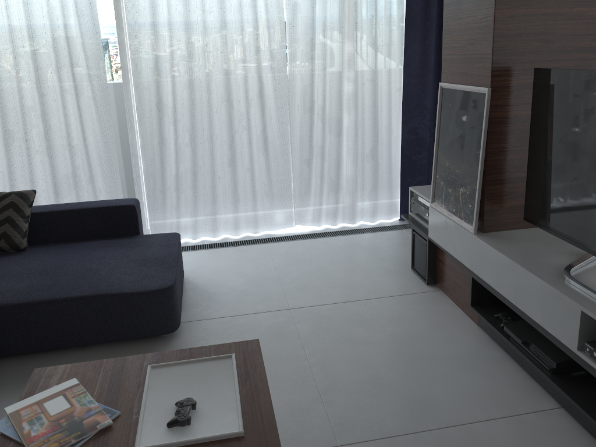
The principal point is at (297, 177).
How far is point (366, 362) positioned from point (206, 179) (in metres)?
2.04

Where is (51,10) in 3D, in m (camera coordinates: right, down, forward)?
(-1.67, -1.13, 3.49)

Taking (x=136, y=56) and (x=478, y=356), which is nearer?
(x=478, y=356)

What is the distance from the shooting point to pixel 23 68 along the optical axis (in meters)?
3.56

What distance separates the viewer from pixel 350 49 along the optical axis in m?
3.90

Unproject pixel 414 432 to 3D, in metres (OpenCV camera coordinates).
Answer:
(0.44, 0.95, 1.92)

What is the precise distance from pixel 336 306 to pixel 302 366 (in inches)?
23.1

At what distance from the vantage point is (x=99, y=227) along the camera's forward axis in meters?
3.24

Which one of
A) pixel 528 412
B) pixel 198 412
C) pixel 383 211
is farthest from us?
pixel 383 211

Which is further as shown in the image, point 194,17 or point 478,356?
point 194,17

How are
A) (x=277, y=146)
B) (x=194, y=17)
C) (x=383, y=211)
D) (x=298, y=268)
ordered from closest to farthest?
(x=298, y=268) → (x=194, y=17) → (x=277, y=146) → (x=383, y=211)

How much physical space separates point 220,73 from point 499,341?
8.33 feet

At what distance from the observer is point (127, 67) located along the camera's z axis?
373 cm

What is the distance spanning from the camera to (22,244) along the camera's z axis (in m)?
2.98

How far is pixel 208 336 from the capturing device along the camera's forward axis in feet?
8.63

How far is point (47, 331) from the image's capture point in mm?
2472

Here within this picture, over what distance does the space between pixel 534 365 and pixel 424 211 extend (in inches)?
49.5

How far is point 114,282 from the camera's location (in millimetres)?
2583

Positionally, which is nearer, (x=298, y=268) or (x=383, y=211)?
(x=298, y=268)

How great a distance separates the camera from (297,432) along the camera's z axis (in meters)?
1.94

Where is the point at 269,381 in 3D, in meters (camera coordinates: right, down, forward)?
(-0.12, 0.89, 2.25)

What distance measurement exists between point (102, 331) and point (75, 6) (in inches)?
87.5

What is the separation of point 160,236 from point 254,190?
948 mm
